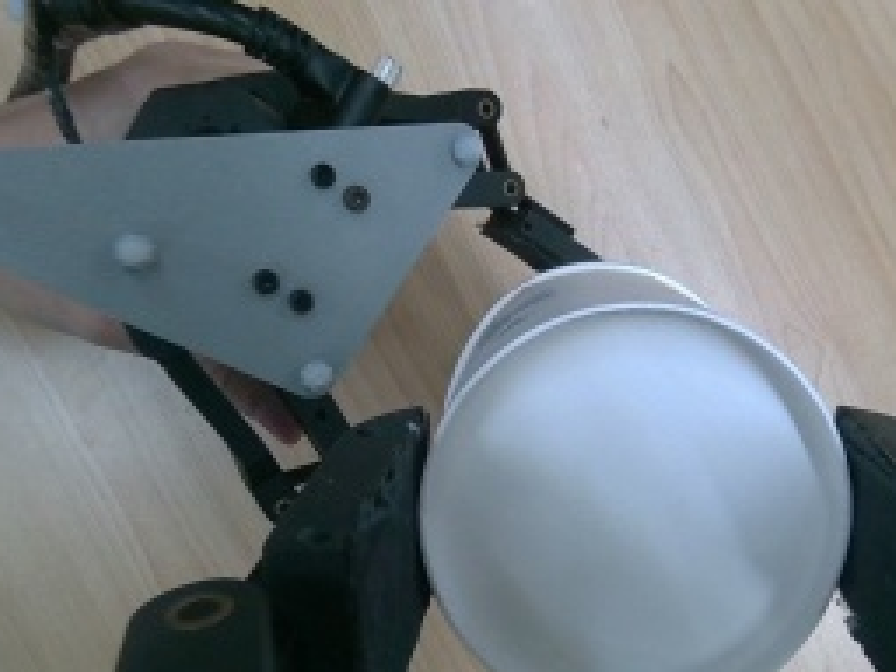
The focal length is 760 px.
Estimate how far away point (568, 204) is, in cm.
33.0
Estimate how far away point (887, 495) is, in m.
0.084
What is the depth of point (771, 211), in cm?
33.3
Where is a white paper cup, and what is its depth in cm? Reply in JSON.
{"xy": [638, 498], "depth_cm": 8.9}
